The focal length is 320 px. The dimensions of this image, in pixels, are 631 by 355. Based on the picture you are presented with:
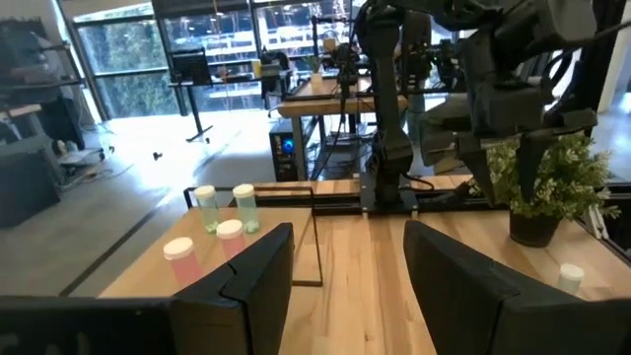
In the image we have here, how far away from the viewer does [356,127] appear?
3.35m

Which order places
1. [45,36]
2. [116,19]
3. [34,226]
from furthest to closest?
[116,19] → [45,36] → [34,226]

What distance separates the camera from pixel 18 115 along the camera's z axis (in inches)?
112.10

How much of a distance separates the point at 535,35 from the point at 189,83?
13.876 feet

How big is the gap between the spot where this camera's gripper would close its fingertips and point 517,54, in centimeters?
34.8

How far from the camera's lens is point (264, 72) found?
3.74 meters

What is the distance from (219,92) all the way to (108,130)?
183.9 centimetres

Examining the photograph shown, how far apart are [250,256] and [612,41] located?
29.15 inches

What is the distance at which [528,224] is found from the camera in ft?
1.81

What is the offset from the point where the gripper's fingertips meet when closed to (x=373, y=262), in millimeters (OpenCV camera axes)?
(88, 129, 465)

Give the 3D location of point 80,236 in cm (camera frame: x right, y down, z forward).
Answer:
(-180.7, 42.1, 239.3)

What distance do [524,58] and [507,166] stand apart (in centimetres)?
22.4

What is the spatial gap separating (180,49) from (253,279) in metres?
4.55

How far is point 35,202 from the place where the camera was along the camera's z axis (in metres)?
2.82

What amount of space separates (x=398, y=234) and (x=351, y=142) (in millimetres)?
2831

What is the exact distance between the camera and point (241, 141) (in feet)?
13.48

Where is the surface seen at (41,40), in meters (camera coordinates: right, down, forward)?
(-3.186, -1.607, 3.637)

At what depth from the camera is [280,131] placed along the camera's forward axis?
8.740ft

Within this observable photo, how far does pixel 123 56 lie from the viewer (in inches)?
172.46

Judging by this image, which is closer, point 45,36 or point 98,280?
point 98,280

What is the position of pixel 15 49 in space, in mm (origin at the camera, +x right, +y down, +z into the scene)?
(-3171, -1367, 3310)

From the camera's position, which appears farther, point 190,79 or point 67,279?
point 190,79

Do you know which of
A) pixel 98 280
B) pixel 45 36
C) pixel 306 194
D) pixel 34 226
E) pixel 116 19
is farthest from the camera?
pixel 116 19

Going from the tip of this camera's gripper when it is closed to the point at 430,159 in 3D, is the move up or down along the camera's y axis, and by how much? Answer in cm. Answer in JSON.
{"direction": "up", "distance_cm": 4.6}

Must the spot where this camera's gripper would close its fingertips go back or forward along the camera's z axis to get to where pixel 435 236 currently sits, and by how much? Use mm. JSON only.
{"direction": "back", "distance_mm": 18}

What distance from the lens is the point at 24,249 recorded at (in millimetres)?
2284

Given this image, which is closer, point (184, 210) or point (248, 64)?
point (184, 210)
